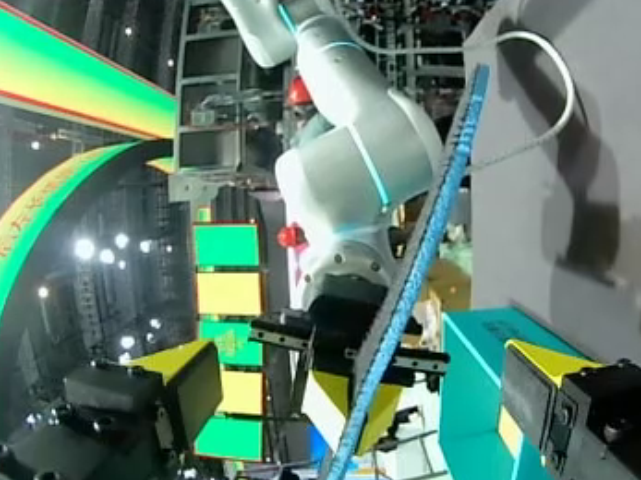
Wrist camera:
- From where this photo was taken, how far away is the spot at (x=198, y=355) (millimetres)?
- 98 mm
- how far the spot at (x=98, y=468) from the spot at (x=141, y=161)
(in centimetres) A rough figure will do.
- 633 cm
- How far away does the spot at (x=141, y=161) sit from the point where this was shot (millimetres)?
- 5602 mm
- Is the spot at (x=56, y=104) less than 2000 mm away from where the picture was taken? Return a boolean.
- False
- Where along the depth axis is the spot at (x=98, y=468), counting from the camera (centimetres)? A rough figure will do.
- 5 cm
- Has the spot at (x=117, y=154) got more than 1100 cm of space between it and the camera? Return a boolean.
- False
